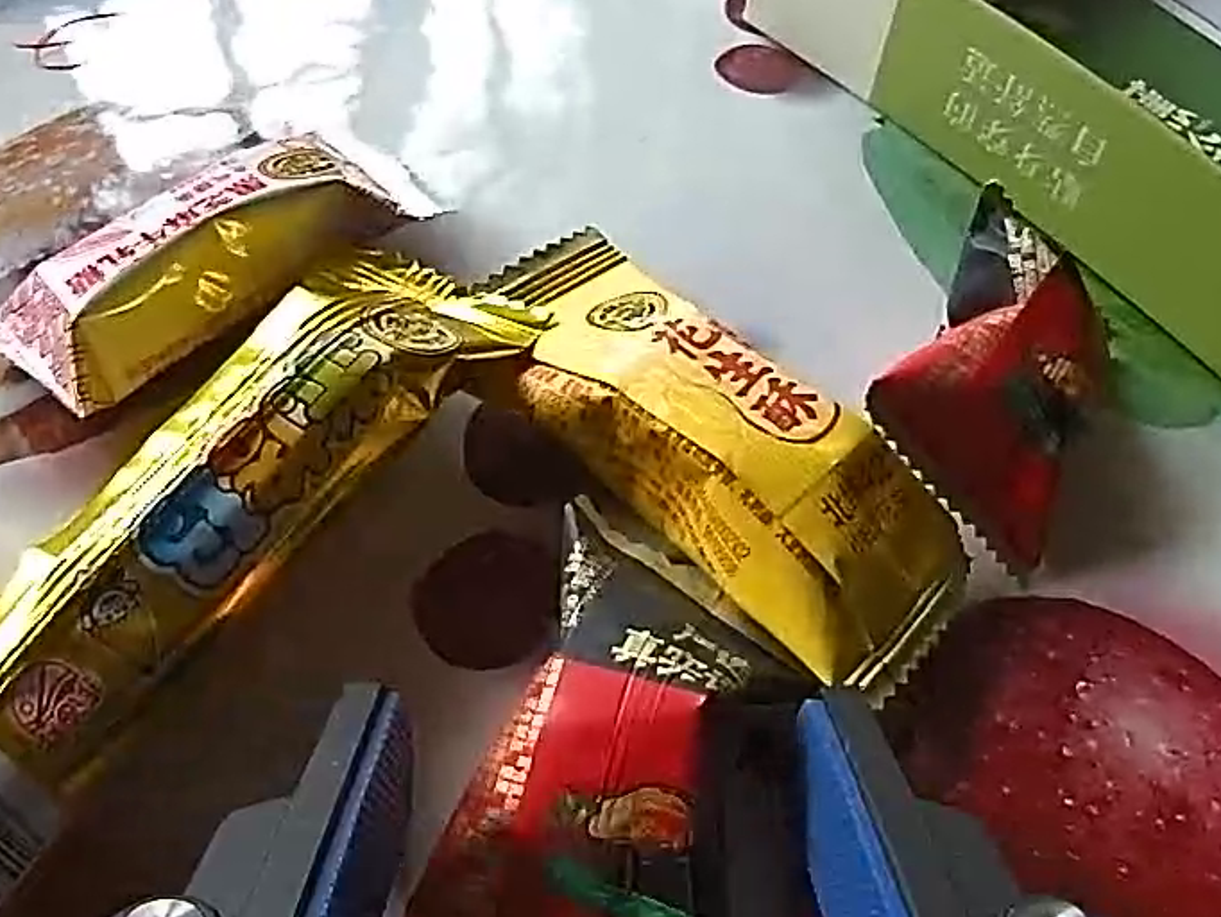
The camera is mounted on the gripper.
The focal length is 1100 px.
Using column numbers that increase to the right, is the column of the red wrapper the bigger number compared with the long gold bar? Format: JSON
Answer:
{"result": "yes"}
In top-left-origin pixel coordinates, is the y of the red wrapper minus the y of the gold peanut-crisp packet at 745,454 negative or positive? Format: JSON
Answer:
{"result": "positive"}
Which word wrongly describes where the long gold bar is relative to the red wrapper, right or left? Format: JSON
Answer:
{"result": "right"}
